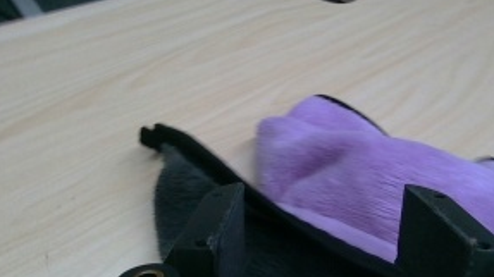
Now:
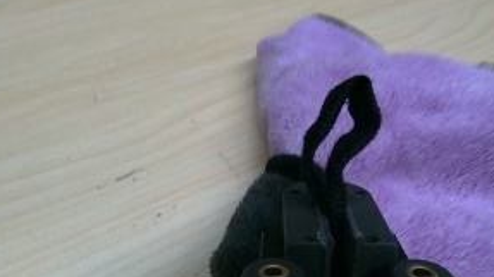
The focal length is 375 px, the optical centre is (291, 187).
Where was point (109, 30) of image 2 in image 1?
[63, 161]
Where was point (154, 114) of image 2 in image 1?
[113, 265]
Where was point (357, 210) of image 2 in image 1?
on the gripper
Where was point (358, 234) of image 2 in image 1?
on the gripper
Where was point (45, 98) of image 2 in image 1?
out of view
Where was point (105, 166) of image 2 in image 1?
out of view
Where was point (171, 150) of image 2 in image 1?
out of view
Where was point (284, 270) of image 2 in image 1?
on the gripper
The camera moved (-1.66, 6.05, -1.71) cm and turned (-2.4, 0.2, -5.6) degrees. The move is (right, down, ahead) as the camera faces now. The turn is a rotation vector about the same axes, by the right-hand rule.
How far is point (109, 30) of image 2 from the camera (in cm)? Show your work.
In image 1: (63, 161)
Lens distortion: small
With the camera's turn undone = (63, 161) rotated by (2.4, -0.2, 5.6) degrees = (64, 123)
Shift in y = 123 - 30 = 93 px
Pixels from centre = 123 - 187 = -64 px
Depth = (focal length * move down - pixels from centre * move ahead) / shift = (375 * 6.05 - (-64) * (-1.71)) / 93 = (2268.75 - 109.44) / 93 = 2159.31 / 93 = 23.2 cm
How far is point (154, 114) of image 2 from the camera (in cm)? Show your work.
In image 1: (113, 265)
Lens distortion: small
With the camera's turn undone = (113, 265) rotated by (2.4, -0.2, 5.6) degrees = (107, 231)
Shift in y = 231 - 114 = 117 px
Pixels from centre = 231 - 187 = 44 px
Depth = (focal length * move down - pixels from centre * move ahead) / shift = (375 * 6.05 - 44 * (-1.71)) / 117 = (2268.75 - (-75.24)) / 117 = 2343.99 / 117 = 20.0 cm
